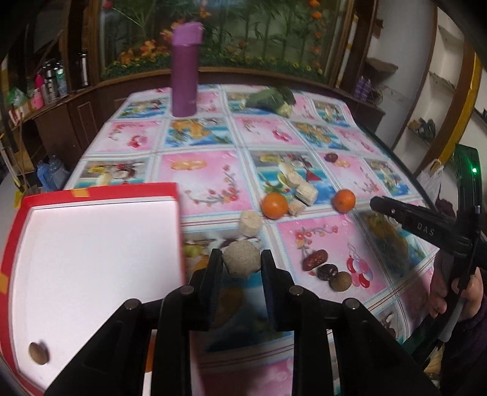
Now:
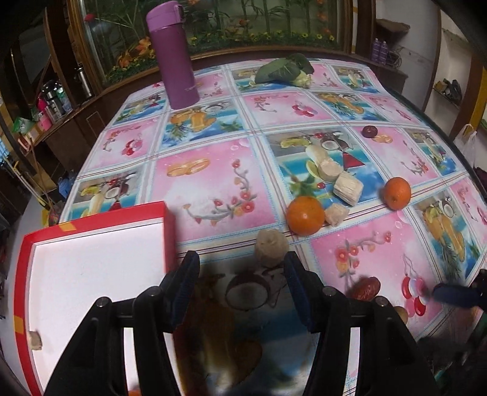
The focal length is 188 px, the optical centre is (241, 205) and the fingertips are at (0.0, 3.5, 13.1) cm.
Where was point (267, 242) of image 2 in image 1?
[248, 217]
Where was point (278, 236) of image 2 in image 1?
[256, 215]
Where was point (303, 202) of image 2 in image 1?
[274, 195]
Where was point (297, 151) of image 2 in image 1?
[271, 165]
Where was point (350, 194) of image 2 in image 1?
[308, 196]
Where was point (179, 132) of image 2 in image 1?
[180, 136]
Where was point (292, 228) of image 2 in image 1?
[265, 213]
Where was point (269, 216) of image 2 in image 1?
[248, 205]
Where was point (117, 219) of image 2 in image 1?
[132, 192]
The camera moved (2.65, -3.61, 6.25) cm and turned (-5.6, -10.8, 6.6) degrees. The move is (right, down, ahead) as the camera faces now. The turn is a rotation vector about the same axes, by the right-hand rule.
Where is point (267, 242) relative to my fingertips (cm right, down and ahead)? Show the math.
Match in image 1: (248, 217)
Lens distortion: small
Without the rotation = (248, 217) rotated by (5.6, 10.8, -6.6) degrees = (284, 196)
Disparity in y = 196 - 242 = -46 px
Pixels from centre = 196 - 205 = -9 px
Depth = (focal length × move down - pixels from centre × move ahead) / disparity = (188 × (-3.61) - (-9) × 6.25) / (-46) = (-678.68 - (-56.25)) / (-46) = -622.43 / (-46) = 13.5 cm
Right of the camera = (x - centre x) × depth / focal length = (267 - 241) × 13.5 / 188 = 1.9 cm
Down from the camera = (y - centre y) × depth / focal length = (242 - 205) × 13.5 / 188 = 2.7 cm
Offset = (right, down, depth) - fingertips = (1.9, 2.7, 13.5) - (0.0, 3.5, 13.1) = (1.9, -0.8, 0.4) cm
Would the fingertips close on that exact spot? maybe
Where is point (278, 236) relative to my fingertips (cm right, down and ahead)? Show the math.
Match in image 1: (256, 215)
Lens distortion: small
Without the rotation = (256, 215) rotated by (5.6, 10.8, -6.6) degrees = (293, 193)
Disparity in y = 193 - 236 = -43 px
Pixels from centre = 193 - 205 = -12 px
Depth = (focal length × move down - pixels from centre × move ahead) / disparity = (188 × (-3.61) - (-12) × 6.25) / (-43) = (-678.68 - (-75)) / (-43) = -603.68 / (-43) = 14.0 cm
Right of the camera = (x - centre x) × depth / focal length = (278 - 241) × 14.0 / 188 = 2.8 cm
Down from the camera = (y - centre y) × depth / focal length = (236 - 205) × 14.0 / 188 = 2.3 cm
Offset = (right, down, depth) - fingertips = (2.8, 2.3, 14.0) - (0.0, 3.5, 13.1) = (2.8, -1.2, 0.9) cm
Would the fingertips close on that exact spot? maybe
